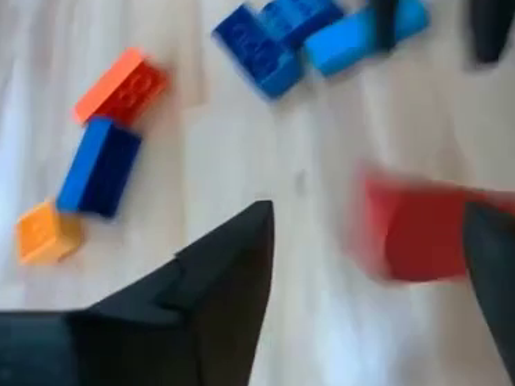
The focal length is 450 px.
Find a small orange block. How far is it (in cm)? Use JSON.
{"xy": [49, 230], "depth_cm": 29.3}
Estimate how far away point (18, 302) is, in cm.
30.8
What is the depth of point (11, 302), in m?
0.310
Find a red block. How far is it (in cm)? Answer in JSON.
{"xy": [414, 208], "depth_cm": 11.8}
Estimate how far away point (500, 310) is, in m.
0.087
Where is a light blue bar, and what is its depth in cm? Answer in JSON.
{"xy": [341, 43], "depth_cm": 27.8}
